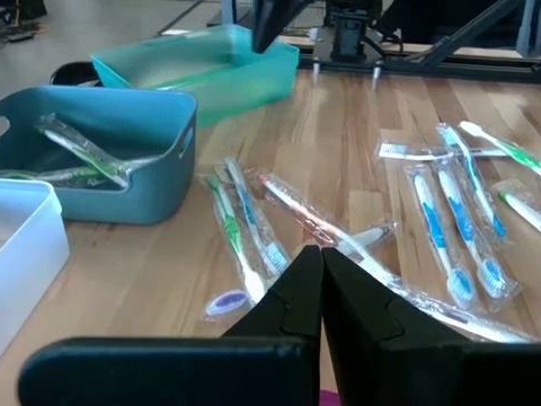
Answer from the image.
The distance from the camera to the spot at (311, 81) exceeds that to the spot at (63, 89) by 21.3 centimetres.
The distance from the camera to the spot at (126, 121) exceeds that to the spot at (231, 310) by 14.9 centimetres.
The distance from the camera to the spot at (237, 132) exceeds that to the spot at (165, 280) by 18.7 centimetres.
The range from the camera to the spot at (37, 315) is 28.2 centimetres.
